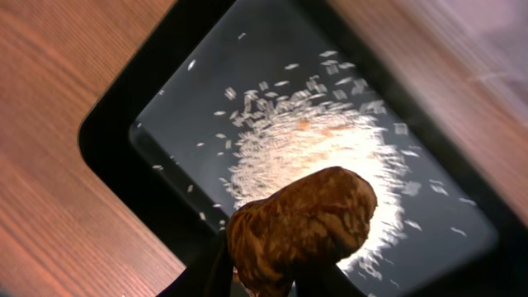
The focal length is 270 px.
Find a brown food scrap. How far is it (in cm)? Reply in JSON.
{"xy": [298, 229], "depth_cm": 7.1}
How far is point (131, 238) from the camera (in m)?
0.249
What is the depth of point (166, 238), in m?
0.196
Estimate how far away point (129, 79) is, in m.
0.177
